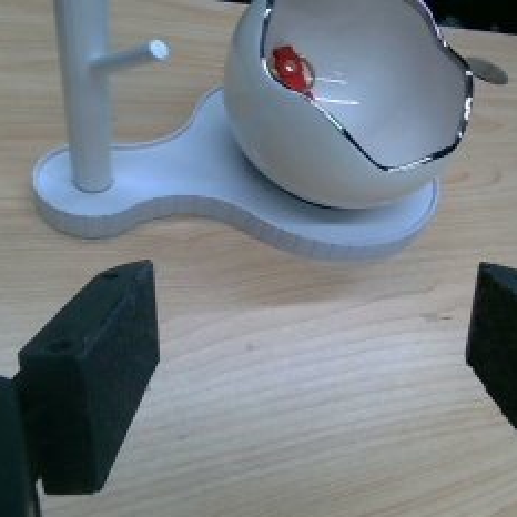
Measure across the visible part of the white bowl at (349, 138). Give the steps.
Actual span ≈ 13.4 cm
Edge pixels: (227, 104), (469, 104)
Span in pixels = 469 - 227 = 242 px
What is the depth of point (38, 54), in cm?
33.0
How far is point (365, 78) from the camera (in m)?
0.305
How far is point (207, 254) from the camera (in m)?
0.259
